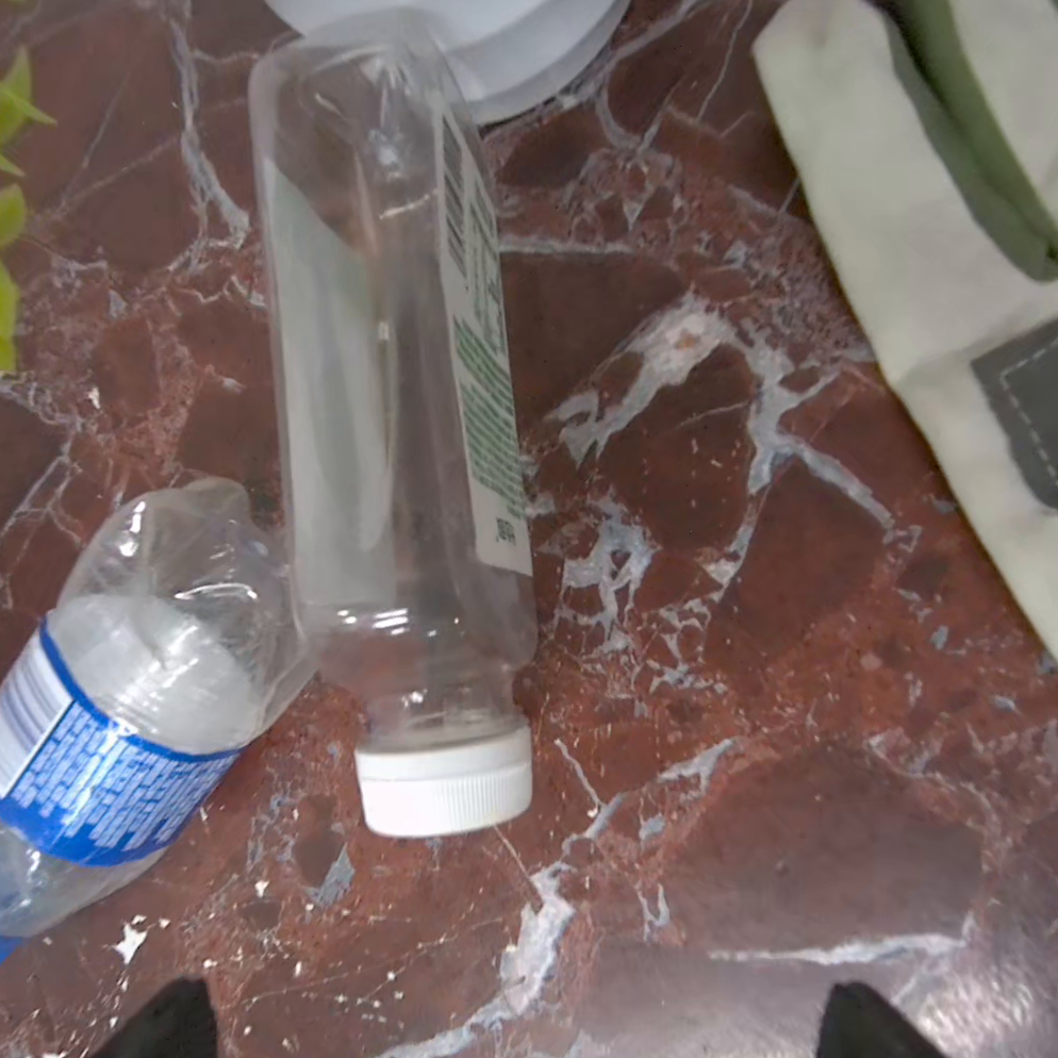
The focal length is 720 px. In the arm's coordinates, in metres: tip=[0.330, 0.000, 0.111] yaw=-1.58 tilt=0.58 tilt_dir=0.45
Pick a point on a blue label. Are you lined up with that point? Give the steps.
Blue label: at (89, 788)
Going straight down, the gripper lands at: (605, 827)
Error right in the image ~ -0.116 m
Error up in the image ~ 0.014 m
Image right, in the arm's axes = (cos(yaw), sin(yaw)) = (cos(-1.58), sin(-1.58)) = (-0.009, -1.000)
Image up, in the arm's axes = (-sin(yaw), cos(yaw)) = (1.000, -0.009)
Move = error right * image right + error up * image up = -0.116 * (-0.009, -1.000) + 0.014 * (1.000, -0.009) = (0.015, 0.116) m
New position = tip + move = (0.330, 0.000) + (0.015, 0.116) = (0.345, 0.116) m
Distance to move = sqrt(0.015**2 + 0.116**2) = 0.117 m
Lined up (within 0.02 m)? 0.117 >= 0.02, so no
